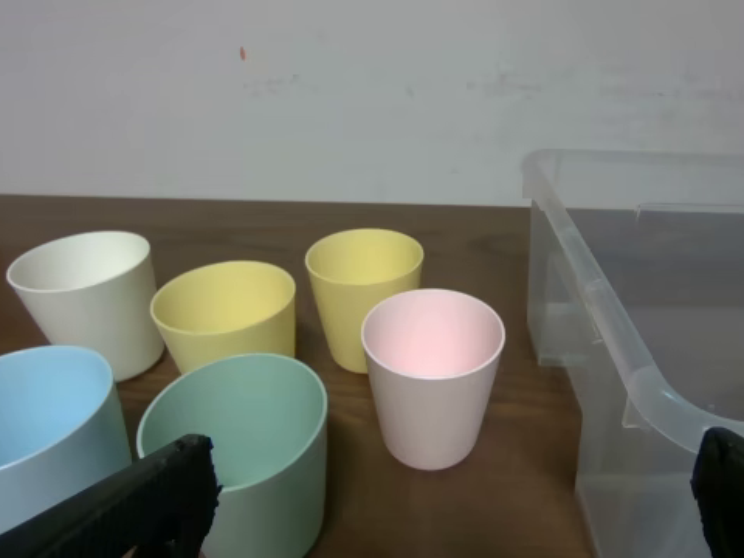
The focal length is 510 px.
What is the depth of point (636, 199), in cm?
37.8
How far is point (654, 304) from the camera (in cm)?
42.5
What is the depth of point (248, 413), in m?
0.256
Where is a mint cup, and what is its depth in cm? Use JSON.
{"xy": [250, 402], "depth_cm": 25.3}
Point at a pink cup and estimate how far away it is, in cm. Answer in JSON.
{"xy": [433, 330], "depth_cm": 30.5}
